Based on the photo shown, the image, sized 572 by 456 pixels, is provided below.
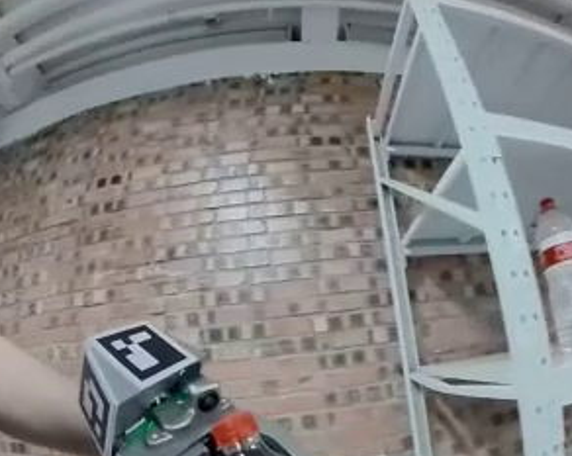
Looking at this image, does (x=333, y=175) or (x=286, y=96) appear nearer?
(x=333, y=175)

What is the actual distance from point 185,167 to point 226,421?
119.4 centimetres

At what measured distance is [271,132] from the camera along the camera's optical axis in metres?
1.264

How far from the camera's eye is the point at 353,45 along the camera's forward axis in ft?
4.809

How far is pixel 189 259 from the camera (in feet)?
3.522

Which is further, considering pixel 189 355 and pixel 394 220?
pixel 394 220

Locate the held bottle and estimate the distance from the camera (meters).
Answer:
[238,449], 0.157 meters

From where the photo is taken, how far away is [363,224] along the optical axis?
3.427 ft

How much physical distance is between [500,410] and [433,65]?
3.769ft

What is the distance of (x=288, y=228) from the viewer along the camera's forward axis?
3.515ft

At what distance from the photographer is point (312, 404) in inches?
31.87

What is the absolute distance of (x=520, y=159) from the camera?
1.490ft

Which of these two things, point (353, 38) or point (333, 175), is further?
point (353, 38)

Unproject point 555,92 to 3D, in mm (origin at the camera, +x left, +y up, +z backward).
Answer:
(-858, 543, -751)

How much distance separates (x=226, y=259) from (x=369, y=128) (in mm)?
733

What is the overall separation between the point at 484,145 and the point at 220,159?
1012 millimetres

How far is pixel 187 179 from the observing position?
1.217m

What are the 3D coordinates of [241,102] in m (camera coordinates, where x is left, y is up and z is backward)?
(0.205, 0.550, -1.356)
